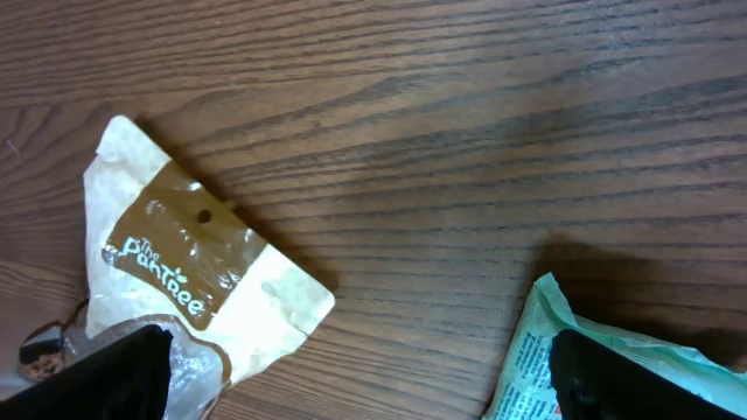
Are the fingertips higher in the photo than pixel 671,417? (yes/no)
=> yes
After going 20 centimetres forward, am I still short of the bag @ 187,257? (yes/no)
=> no
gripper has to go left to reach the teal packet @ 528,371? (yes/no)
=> no
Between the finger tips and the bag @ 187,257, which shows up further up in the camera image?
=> the bag @ 187,257
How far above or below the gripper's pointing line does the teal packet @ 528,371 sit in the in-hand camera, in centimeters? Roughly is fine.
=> 5 down
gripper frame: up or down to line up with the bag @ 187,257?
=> down
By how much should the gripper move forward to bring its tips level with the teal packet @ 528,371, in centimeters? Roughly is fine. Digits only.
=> 4
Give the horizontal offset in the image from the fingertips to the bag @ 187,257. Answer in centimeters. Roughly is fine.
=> 10 left
